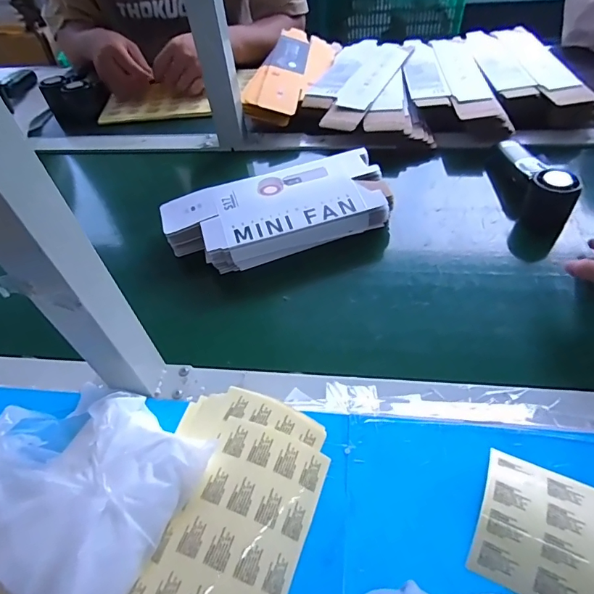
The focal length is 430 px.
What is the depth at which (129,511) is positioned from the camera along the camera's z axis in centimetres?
30.4

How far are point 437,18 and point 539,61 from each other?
1.871 meters

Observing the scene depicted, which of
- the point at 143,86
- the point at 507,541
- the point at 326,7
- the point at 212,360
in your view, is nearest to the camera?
the point at 507,541

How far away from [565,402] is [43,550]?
1.433ft

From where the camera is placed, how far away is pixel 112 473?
32.1cm

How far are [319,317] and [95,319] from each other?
0.239 meters

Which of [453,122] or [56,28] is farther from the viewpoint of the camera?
[56,28]

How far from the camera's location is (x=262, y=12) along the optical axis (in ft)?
3.215

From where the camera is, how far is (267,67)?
2.471 feet

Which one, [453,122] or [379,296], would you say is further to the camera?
[453,122]

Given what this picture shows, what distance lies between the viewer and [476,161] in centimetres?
65.9

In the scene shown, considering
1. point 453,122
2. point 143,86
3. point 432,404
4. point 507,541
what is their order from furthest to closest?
point 143,86 > point 453,122 > point 432,404 > point 507,541

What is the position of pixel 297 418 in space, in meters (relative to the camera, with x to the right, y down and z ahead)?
(0.001, 0.106, 0.373)

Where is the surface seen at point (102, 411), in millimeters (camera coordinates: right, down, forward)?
(-163, 96, 360)

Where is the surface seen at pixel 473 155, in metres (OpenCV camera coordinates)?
(0.270, -0.216, 0.656)

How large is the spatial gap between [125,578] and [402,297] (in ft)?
1.185

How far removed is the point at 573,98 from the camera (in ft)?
2.070

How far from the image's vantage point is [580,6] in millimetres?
816

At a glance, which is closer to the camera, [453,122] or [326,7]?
[453,122]

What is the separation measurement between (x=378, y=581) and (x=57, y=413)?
31.3 cm

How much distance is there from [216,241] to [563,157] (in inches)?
22.32

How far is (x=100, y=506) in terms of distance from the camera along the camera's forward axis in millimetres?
300

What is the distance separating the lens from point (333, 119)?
25.87 inches
